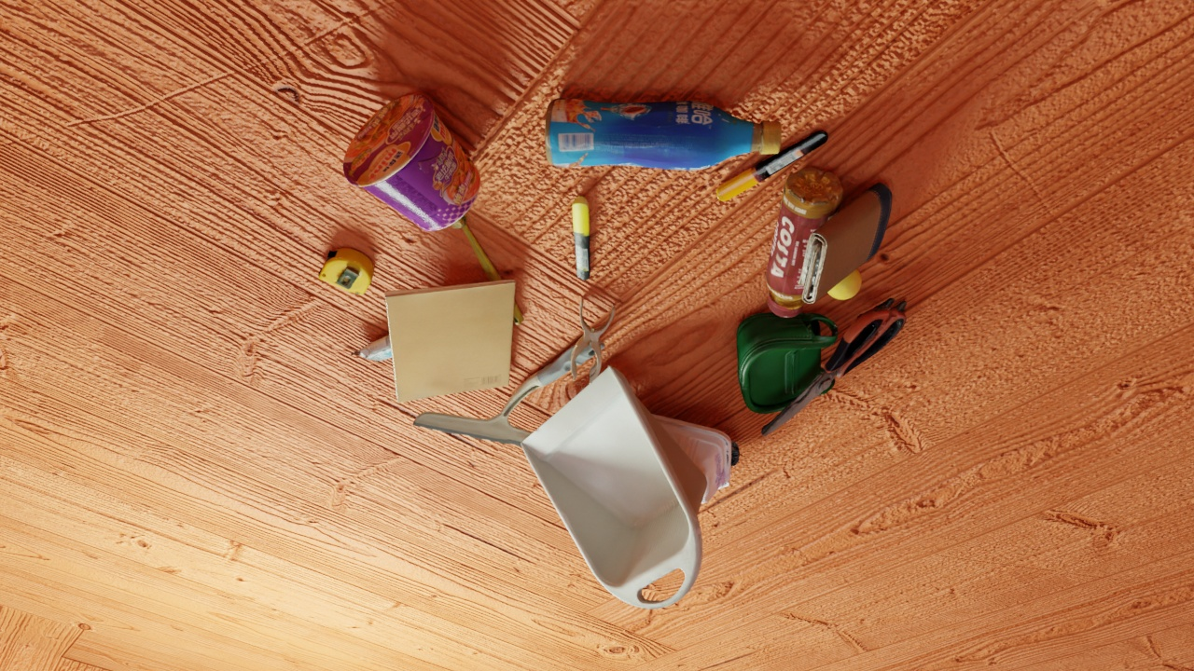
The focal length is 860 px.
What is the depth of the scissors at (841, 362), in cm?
99.5
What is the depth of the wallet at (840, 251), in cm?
86.0
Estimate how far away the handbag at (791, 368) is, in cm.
103.1
